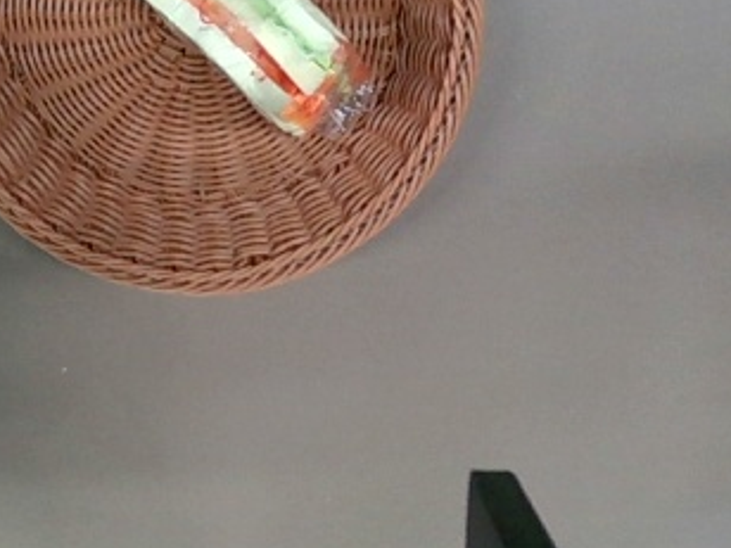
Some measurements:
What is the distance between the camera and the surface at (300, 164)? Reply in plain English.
The distance between the lens and the surface at (300, 164) is 52.7 cm.
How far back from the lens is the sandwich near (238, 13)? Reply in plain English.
The z-distance from the camera to the sandwich near (238, 13) is 40.8 cm.
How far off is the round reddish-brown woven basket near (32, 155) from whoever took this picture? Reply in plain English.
The photo places the round reddish-brown woven basket near (32, 155) at a depth of 49.8 cm.
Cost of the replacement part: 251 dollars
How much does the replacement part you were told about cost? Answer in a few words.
251 dollars
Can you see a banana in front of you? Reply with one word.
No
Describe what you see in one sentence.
A round brown woven basket holding an item in clear plastic wrapping sits on a plain grey surface, with a dark gripper part visible at the bottom edge.
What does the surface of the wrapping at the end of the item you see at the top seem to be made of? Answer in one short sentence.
It seems to be made of clear plastic.
